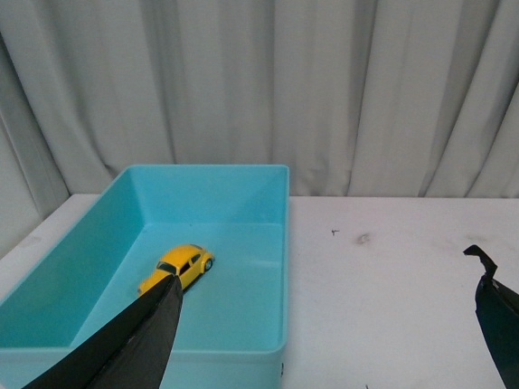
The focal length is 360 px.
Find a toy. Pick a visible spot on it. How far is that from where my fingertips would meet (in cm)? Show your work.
Where the fingertips would meet: at (320, 277), depth ~ 10.2 cm
Toy: at (187, 261), depth ~ 42.7 cm
Ahead = object depth - fingertip depth = 42.7 - 10.2 = 32.5 cm
Right of the fingertips ~ -12.9 cm
Down from the fingertips ~ 5.0 cm
Total distance = sqrt(ahead**2 + right**2 + down**2) = sqrt(32.5**2 + (-12.9)**2 + 5.0**2) = 35.3 cm
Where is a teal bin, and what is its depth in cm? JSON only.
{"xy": [125, 252], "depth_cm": 50.2}
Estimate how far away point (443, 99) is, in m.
0.52
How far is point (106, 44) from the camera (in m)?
0.48
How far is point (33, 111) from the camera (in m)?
0.53
